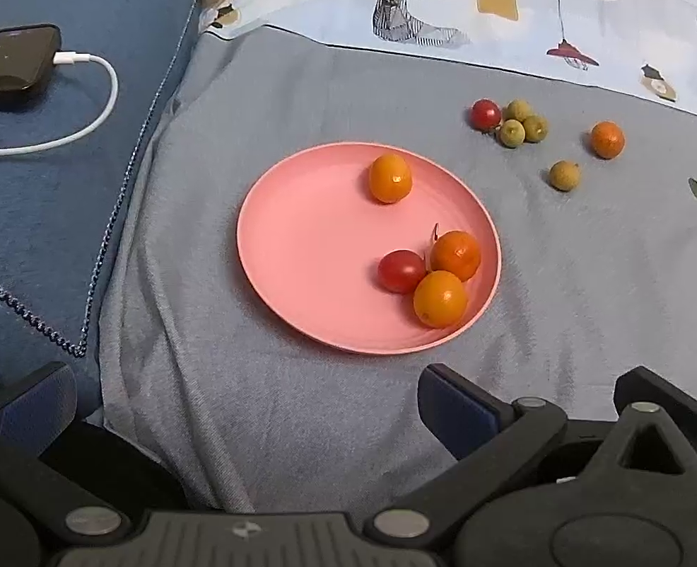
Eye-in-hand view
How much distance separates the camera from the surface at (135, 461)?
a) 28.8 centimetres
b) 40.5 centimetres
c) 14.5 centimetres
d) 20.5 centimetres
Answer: a
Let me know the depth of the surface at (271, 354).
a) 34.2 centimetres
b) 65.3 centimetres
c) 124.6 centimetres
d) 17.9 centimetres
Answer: a
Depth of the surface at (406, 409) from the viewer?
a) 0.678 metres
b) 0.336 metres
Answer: b
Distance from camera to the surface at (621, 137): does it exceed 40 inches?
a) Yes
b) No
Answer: b
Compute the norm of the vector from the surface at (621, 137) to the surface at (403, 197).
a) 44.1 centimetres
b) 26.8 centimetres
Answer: b
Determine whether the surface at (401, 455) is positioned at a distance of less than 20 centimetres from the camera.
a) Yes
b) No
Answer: b
